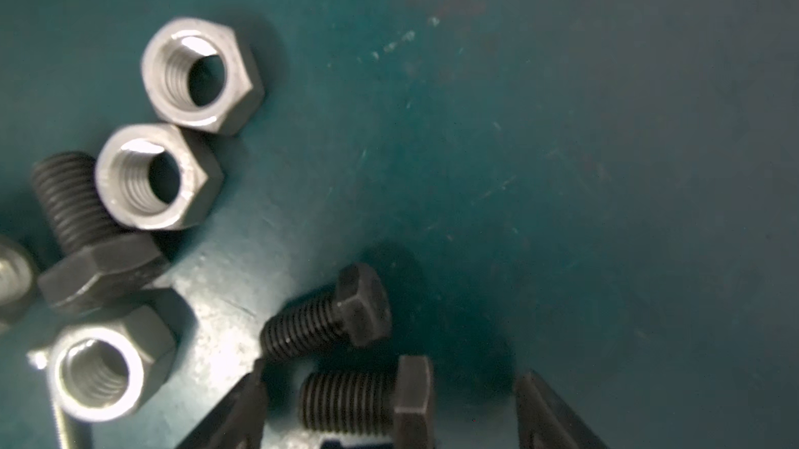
I'm trying to figure out the layout here. Is the black hex bolt @ (x=347, y=315) on the left or the right of the silver nut @ (x=109, y=366) in the photo? right
Up or down: which image direction moves the gripper toward the black hex bolt @ (x=347, y=315)? up
